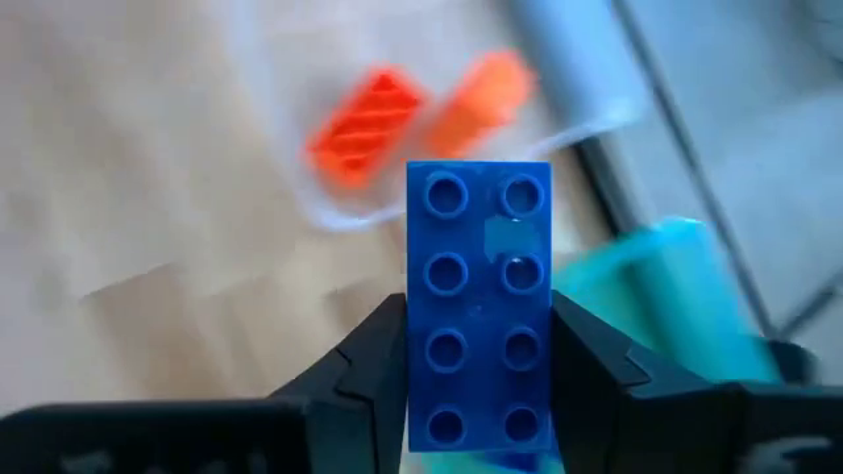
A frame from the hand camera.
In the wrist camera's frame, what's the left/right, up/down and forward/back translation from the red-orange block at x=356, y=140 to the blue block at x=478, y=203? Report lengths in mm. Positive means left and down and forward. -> -48, 41, -122
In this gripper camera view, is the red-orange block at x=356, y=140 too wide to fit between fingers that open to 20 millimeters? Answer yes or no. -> Yes.
